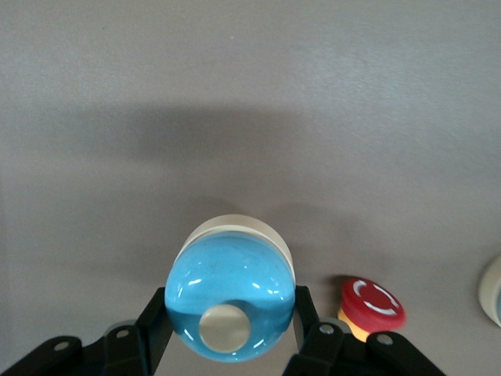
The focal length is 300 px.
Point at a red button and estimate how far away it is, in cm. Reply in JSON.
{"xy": [371, 301], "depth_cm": 17.8}
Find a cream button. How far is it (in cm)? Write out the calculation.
Location: (228, 328)
Endpoints: (199, 328), (250, 328)
Size in pixels = 250 - 199 = 51 px
Actual size: about 2.0 cm
Distance = focal length * actual size / size in pixels = 300 * 2.0 / 51 = 11.8 cm
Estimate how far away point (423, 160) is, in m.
0.177
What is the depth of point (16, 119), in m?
0.193
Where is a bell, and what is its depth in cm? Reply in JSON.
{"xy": [229, 294], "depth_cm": 12.0}
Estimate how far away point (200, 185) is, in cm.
19.3
